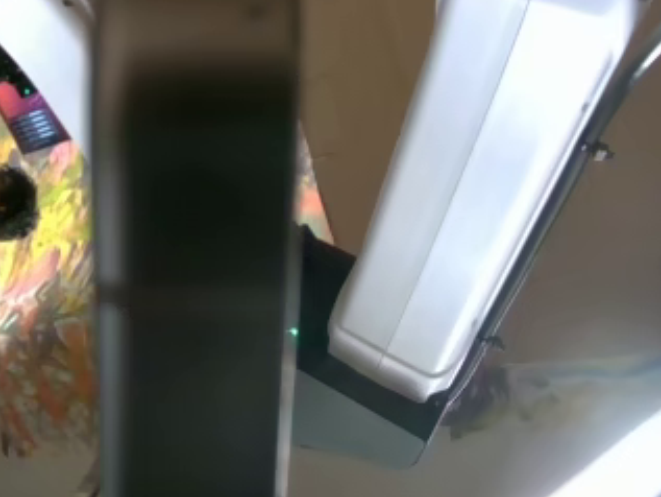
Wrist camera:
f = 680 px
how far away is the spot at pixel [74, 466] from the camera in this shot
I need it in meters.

about 2.767 meters

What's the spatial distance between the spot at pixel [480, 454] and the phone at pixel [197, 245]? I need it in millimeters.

about 2393 millimeters

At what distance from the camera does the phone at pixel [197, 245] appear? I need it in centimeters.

about 4.3 centimeters

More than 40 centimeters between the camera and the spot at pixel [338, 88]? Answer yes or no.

yes

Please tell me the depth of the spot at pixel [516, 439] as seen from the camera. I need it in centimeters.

about 233.7 centimeters

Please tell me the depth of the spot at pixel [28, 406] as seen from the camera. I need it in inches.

about 104.6 inches

